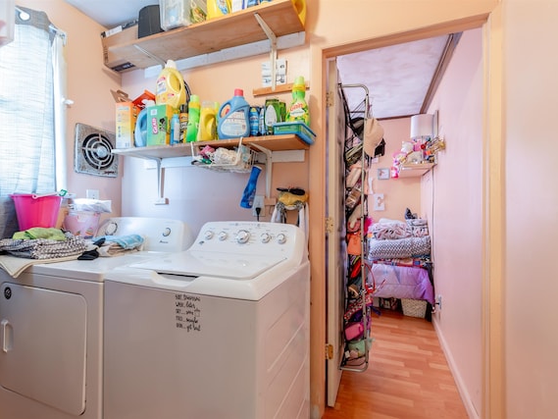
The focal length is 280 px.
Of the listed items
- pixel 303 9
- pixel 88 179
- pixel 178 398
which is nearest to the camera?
pixel 178 398

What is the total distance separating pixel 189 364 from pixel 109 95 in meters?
2.01

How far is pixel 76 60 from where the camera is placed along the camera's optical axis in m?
1.79

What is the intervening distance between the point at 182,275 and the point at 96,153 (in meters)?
1.45

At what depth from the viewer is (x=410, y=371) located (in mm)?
2159

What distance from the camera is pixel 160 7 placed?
1613 mm

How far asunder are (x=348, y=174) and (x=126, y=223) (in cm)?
158

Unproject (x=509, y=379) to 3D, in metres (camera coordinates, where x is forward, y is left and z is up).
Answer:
(1.26, -0.99, -0.73)

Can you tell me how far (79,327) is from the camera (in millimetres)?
1057

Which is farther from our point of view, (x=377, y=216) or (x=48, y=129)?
(x=377, y=216)

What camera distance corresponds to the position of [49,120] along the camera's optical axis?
1.61 meters

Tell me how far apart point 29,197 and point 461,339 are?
9.13 feet

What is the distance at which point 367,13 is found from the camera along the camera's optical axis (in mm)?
1487

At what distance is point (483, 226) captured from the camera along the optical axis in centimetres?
141

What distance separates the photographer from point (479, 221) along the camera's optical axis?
1.60 m

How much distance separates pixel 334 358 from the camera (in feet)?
5.82

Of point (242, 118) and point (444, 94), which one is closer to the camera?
point (242, 118)

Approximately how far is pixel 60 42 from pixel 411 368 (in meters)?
3.29

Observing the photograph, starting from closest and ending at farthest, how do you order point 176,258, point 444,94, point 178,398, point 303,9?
point 178,398
point 176,258
point 303,9
point 444,94

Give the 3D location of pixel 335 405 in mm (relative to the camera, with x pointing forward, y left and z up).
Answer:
(1781, -354, -1238)

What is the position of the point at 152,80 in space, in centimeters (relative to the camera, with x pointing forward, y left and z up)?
(202, 94, 95)

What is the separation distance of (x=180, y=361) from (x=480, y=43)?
2.23m

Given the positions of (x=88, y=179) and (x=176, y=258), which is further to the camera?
(x=88, y=179)
